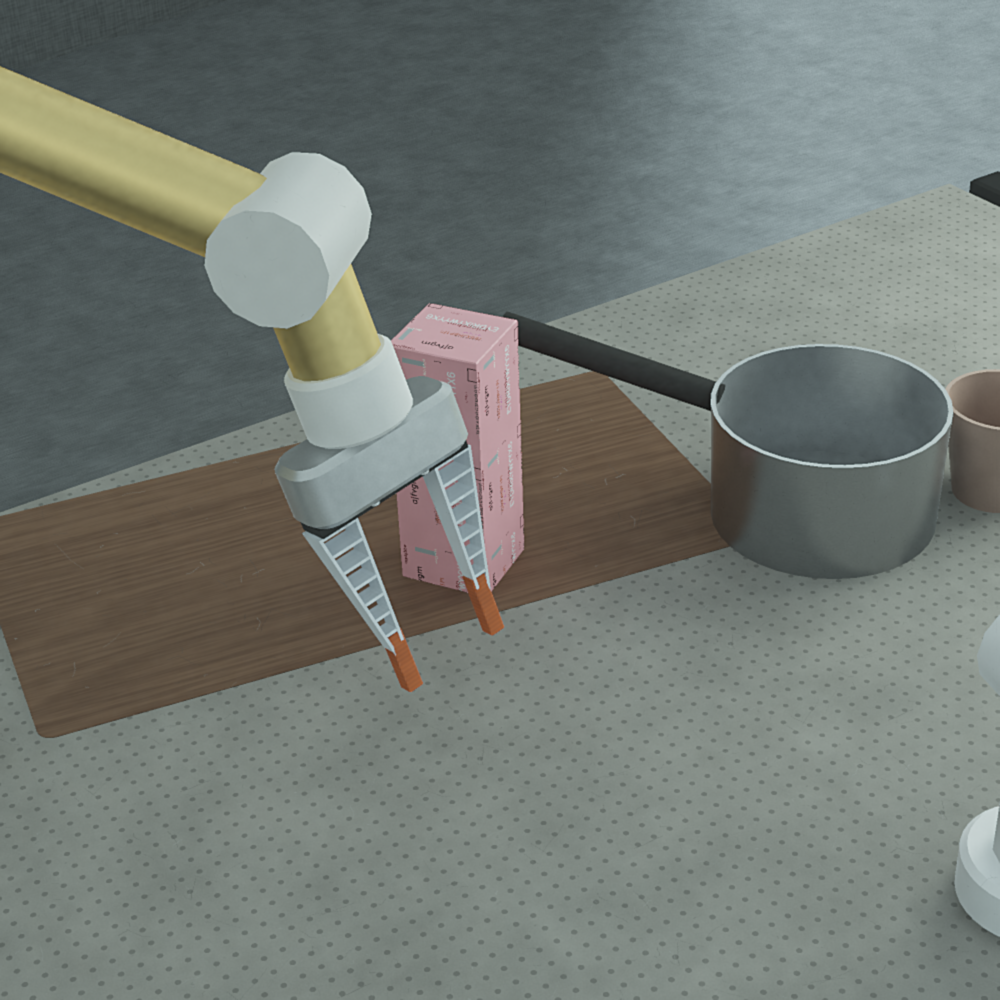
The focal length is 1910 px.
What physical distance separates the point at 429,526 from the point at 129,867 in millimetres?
327

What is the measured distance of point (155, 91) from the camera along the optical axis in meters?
3.794

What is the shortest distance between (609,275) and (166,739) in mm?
1959

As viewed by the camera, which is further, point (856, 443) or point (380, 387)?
point (856, 443)

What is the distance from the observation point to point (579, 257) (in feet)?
10.276

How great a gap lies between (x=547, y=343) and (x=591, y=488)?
119 mm

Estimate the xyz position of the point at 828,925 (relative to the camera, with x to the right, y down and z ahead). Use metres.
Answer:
(0.185, 0.239, 1.075)

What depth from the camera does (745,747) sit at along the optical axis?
3.943 feet

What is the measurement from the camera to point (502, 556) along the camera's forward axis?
1.349 meters

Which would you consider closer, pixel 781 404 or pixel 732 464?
pixel 732 464

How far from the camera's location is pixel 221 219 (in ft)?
3.145

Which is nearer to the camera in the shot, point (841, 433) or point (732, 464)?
point (732, 464)

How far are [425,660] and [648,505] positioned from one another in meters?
0.239

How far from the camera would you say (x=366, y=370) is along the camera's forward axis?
0.993 m

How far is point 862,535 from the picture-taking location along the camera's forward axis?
1324 millimetres

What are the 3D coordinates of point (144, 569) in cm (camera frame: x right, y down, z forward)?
(-25.7, 5.0, 138.1)

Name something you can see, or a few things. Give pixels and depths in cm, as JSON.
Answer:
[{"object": "pot", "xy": [809, 425], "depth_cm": 146.4}]

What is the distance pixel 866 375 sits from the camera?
4.691 feet
